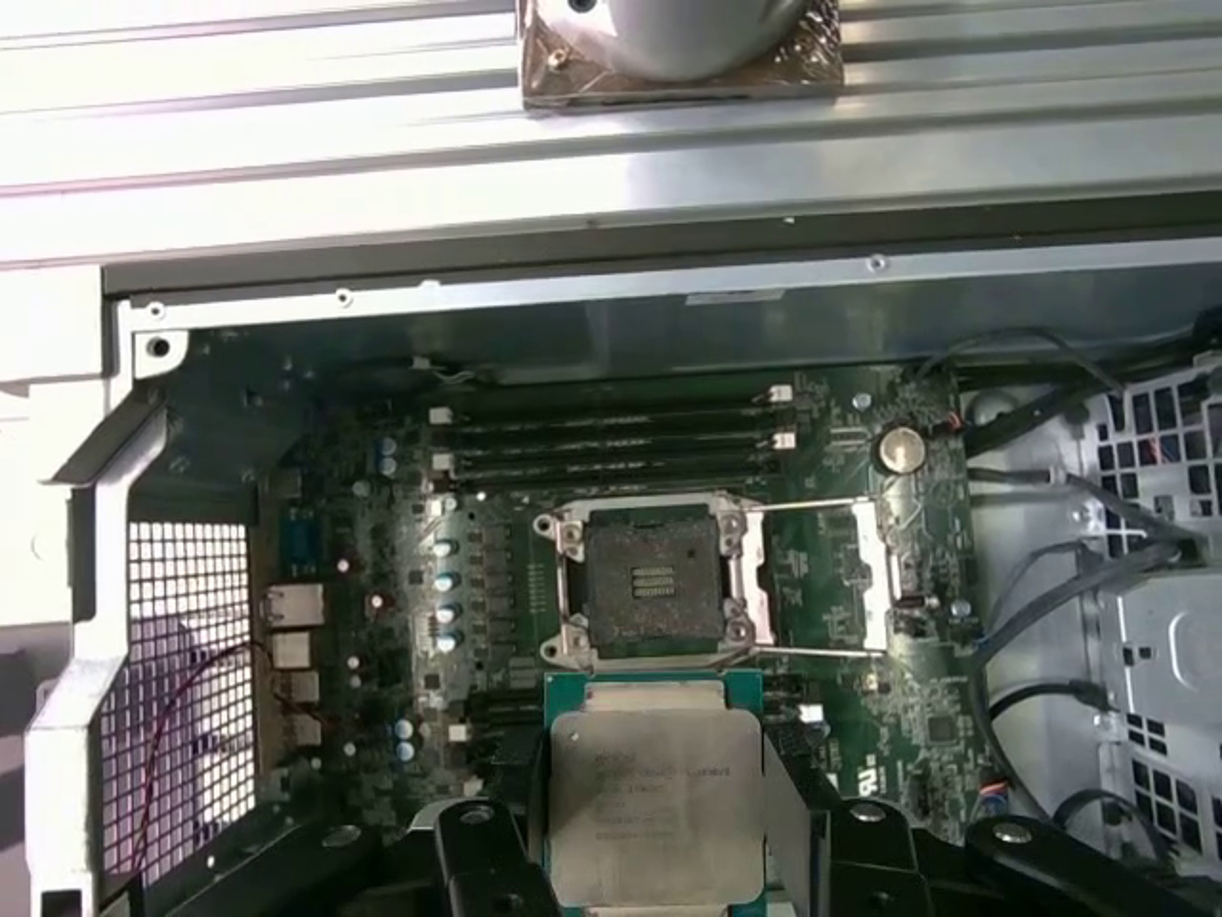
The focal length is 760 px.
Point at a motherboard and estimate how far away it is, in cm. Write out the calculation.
Pixel: (478, 539)
Edge pixels: (264, 611), (980, 601)
Apparent size = √((980 − 264)² + (611 − 601)²) = 716 px
Actual size ≈ 30.6 cm
Distance = focal length × actual size / apparent size = 760 × 30.6 / 716 = 32.5 cm
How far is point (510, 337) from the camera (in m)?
0.275
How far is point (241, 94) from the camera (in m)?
0.380
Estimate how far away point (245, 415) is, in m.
0.257
